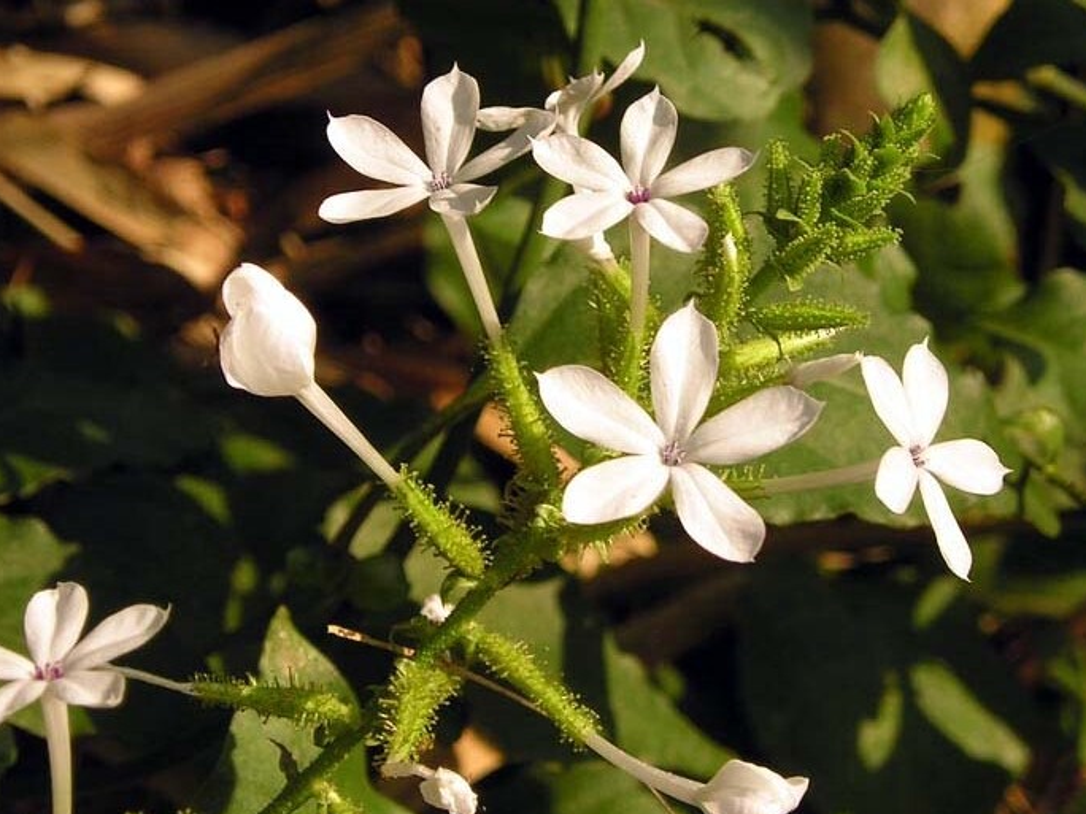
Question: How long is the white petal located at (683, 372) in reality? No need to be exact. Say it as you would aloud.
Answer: One centimetre

